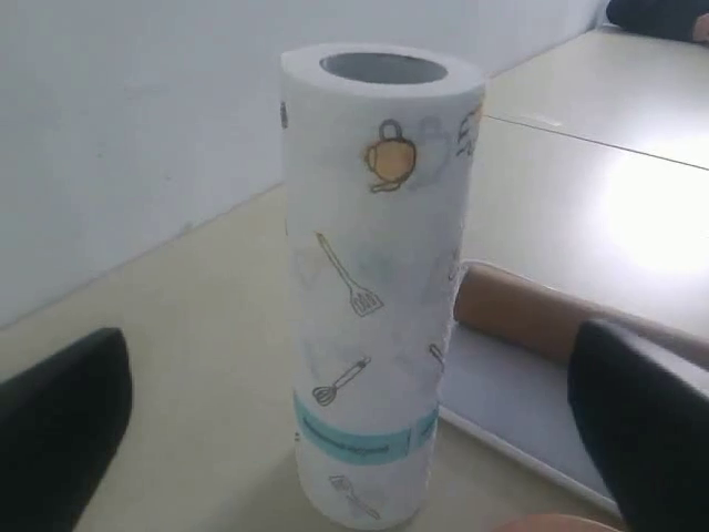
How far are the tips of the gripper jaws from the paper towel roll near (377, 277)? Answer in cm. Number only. 9.6
